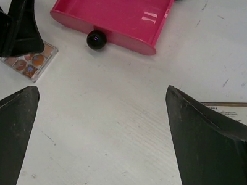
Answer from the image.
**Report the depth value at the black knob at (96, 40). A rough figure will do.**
36 cm

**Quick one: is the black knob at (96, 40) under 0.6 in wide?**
no

